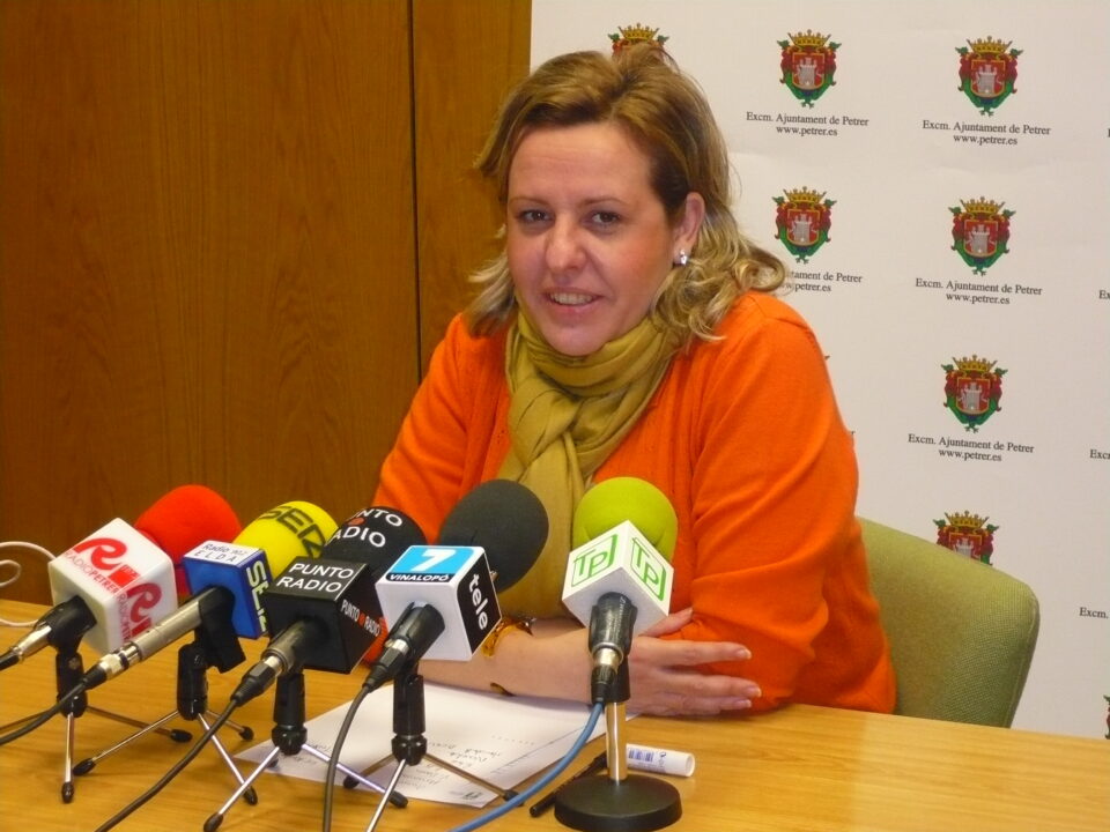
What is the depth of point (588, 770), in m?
2.29
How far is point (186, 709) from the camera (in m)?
2.26
